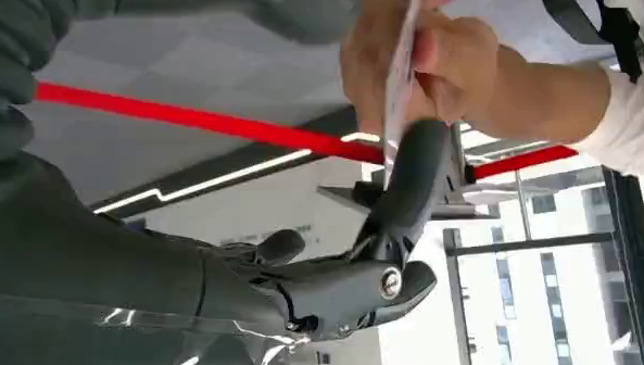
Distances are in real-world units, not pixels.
point (592,303) to point (445,244) dist: 1.24 m
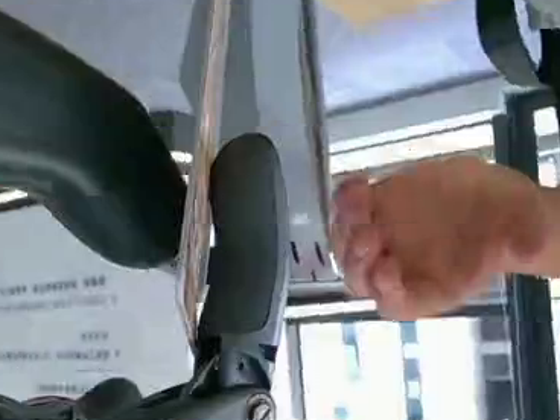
point (434,343) to point (457,113) dist: 1.38 m
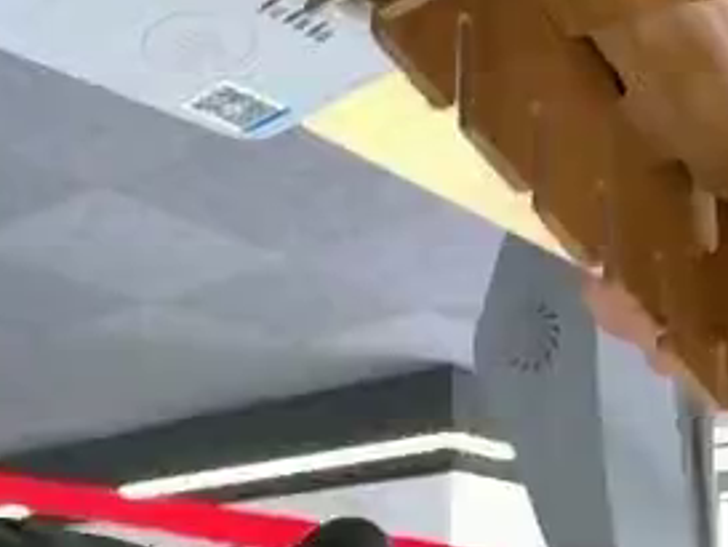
point (497,489) to point (606,532) dist: 2.47 m
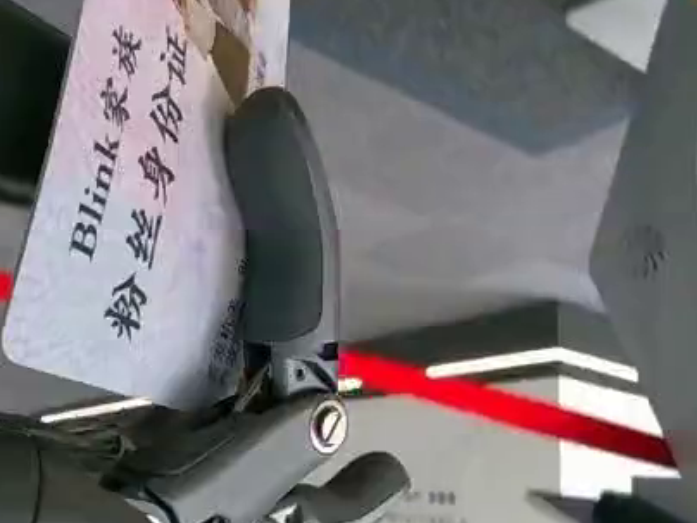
point (435,147) to point (435,472) dist: 2.04 m
